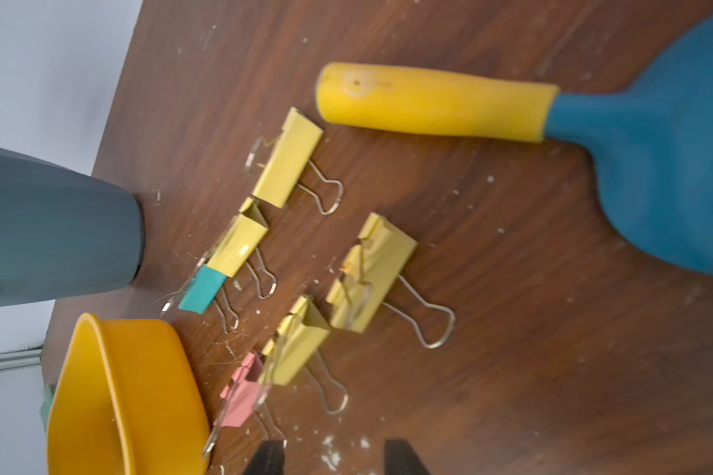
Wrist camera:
how long is the yellow handle at pixel x=432, y=102
I need it in cm. 9.7 centimetres
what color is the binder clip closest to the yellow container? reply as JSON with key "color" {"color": "pink"}
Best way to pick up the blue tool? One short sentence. Close the gripper across the middle of its handle and lift it slowly, keeping the wide blue end level.
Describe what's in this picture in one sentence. A wooden surface with white specks holds two rows of colored binder clips, a blue tool with a yellow handle, a yellow container and a grey-blue container, with two dark gripper tips at the bottom edge.
